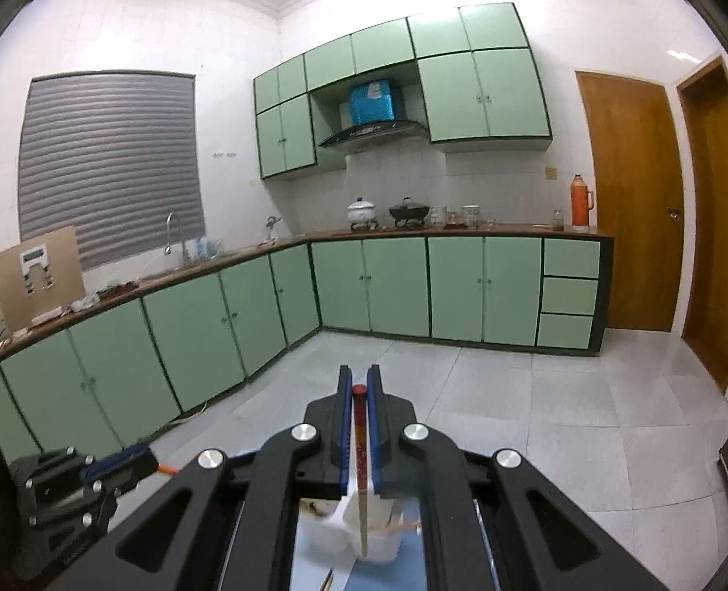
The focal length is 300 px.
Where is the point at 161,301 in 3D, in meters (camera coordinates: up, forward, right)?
(-0.023, 1.263, -1.025)

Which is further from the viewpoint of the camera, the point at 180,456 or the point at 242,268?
the point at 242,268

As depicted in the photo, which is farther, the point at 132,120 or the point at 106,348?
the point at 132,120

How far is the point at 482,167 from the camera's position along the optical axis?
1977 millimetres

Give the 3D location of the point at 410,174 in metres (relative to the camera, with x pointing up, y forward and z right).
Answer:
(0.985, 2.262, 0.379)

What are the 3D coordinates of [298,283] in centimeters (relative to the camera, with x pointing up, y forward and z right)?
(9.1, 221.7, -49.3)

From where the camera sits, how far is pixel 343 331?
2.431m

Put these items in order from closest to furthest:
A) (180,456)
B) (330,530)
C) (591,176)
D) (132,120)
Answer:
(330,530)
(180,456)
(132,120)
(591,176)

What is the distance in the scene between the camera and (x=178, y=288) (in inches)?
52.87

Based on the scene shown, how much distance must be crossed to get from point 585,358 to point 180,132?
10.650 ft

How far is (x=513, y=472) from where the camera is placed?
58 mm

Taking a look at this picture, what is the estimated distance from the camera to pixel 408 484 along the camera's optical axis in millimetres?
63

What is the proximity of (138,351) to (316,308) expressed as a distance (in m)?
1.470

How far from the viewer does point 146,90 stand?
1332mm

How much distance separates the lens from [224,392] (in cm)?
167.0

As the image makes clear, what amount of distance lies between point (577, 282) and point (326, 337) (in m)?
1.853

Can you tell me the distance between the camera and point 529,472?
0.057 metres

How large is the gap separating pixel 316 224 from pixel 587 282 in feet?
7.769

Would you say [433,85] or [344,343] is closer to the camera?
[433,85]

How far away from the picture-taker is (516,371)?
1.558 metres

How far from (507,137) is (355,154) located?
4.497 ft

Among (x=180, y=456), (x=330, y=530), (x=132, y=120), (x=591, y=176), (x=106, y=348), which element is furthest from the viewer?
(x=591, y=176)

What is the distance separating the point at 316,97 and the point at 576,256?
2239 mm
